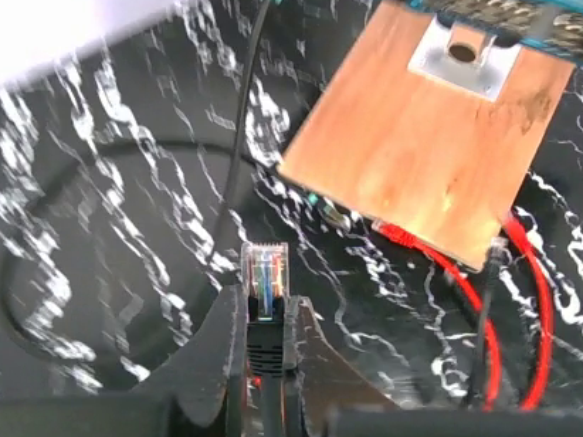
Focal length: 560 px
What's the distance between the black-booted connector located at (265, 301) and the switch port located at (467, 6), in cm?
22.5
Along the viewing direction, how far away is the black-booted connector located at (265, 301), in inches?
5.5
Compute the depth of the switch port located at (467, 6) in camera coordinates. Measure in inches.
11.5
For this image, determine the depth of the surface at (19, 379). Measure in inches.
20.2
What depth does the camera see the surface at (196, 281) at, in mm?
541
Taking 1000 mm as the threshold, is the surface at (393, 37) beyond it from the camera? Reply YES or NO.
NO
